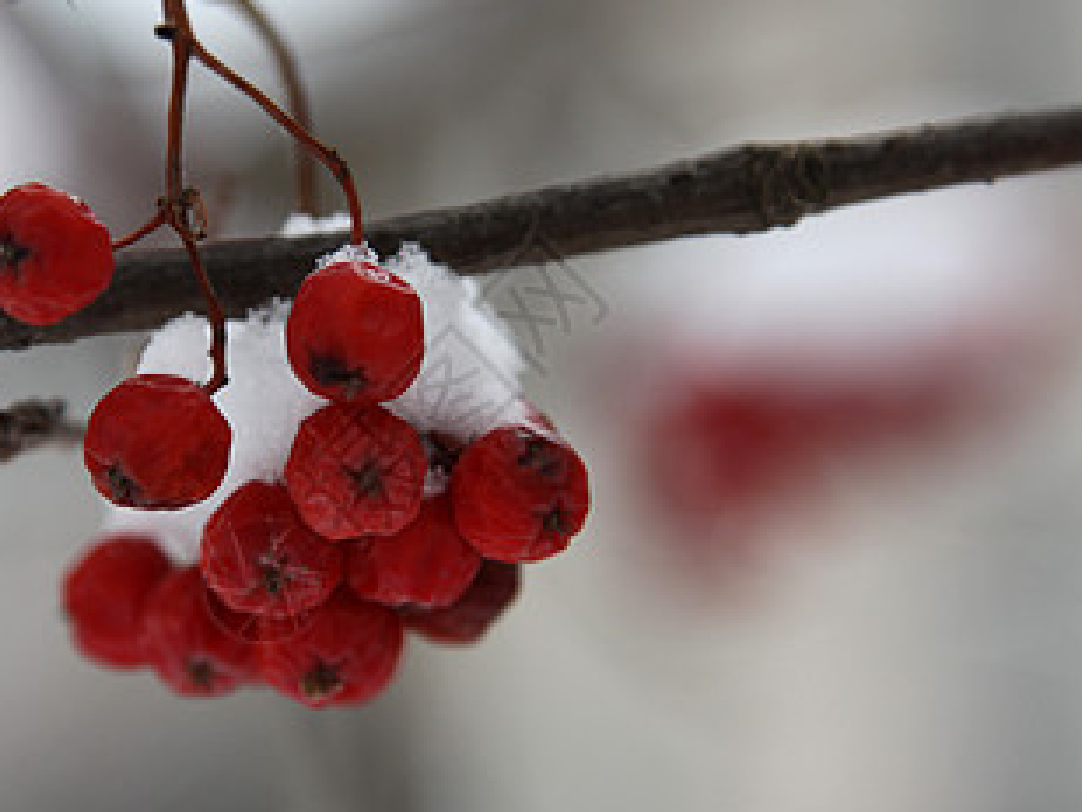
At what distance from the camera does the thin brown stem near [292, 131] appear?
A. 4.7 cm
B. 9.8 cm
Answer: B.
Give an estimate of the distance between the thin brown stem near [292, 131] and the red berry near [267, 561].
A. 1.4 cm
B. 2.6 cm
Answer: B.
To grasp the thin brown stem near [292, 131], what opening width is needed?
Answer: 0.1 cm
